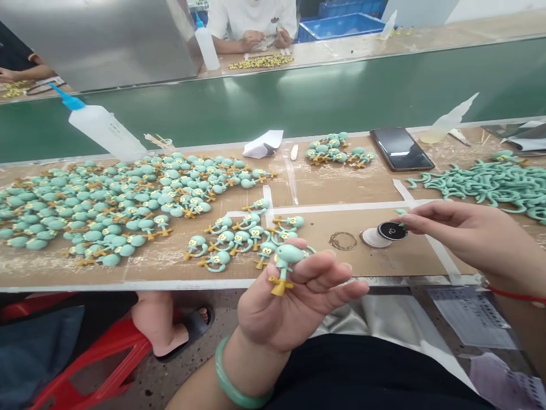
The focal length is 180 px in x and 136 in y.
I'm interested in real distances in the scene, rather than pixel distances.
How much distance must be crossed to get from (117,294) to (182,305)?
35.8 centimetres

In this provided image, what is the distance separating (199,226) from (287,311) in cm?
23.2

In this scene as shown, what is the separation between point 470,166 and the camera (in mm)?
387

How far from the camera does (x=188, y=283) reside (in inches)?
10.75

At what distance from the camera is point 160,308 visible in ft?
1.837

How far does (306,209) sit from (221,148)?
0.993 ft

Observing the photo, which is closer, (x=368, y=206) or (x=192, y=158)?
(x=368, y=206)

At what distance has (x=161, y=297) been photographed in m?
0.553

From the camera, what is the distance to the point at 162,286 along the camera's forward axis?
269 millimetres

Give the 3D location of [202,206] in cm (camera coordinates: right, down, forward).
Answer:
(-13.5, 0.3, 33.3)

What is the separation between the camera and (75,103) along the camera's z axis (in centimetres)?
29.3

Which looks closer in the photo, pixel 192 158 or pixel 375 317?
pixel 375 317

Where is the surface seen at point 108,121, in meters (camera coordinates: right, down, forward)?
(-0.340, -0.230, 0.342)

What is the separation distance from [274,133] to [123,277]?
1.700 feet

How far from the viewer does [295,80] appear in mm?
1290

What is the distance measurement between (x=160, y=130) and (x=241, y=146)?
886 mm

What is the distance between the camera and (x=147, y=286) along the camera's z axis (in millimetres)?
270

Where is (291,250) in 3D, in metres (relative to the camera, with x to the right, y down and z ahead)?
(0.015, 0.052, 0.158)

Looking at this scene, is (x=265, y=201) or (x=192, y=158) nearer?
(x=265, y=201)

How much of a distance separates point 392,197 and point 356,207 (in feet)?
0.243

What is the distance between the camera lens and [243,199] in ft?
1.176
